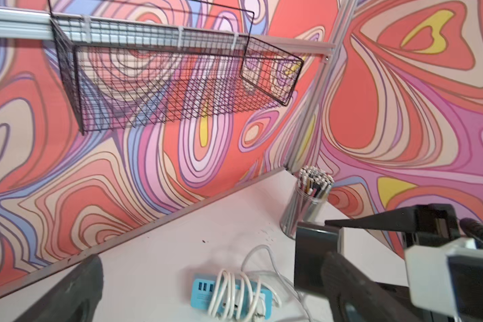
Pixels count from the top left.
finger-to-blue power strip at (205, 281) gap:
412 millimetres.
